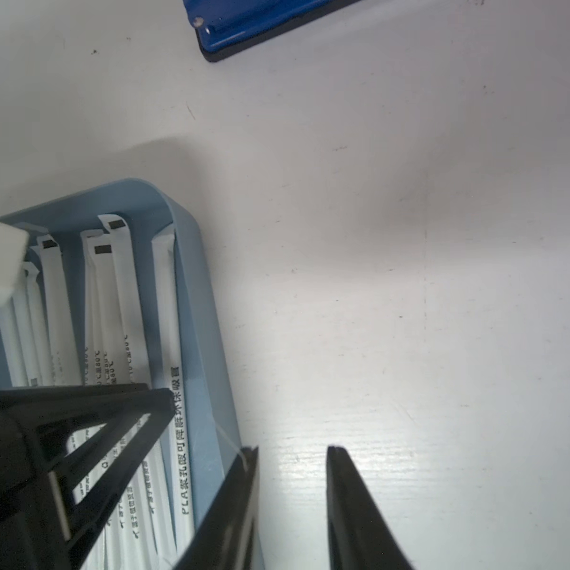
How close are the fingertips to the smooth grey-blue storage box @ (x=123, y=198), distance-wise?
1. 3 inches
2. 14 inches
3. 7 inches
3

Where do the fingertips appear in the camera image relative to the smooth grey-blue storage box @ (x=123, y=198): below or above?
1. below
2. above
1

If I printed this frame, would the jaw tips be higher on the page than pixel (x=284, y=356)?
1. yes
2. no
2

